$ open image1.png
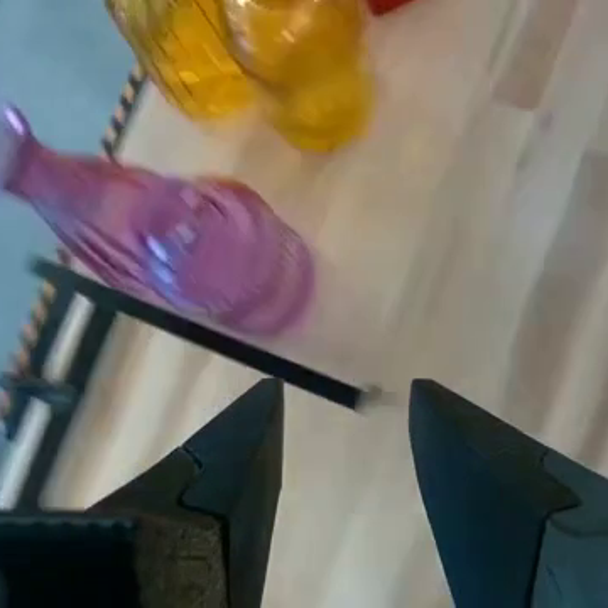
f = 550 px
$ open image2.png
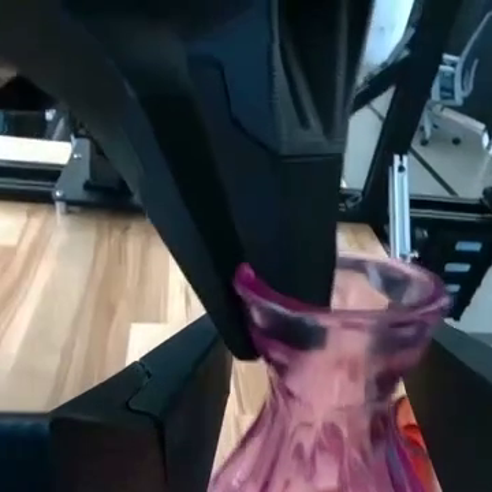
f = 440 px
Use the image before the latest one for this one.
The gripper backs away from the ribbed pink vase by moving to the right.
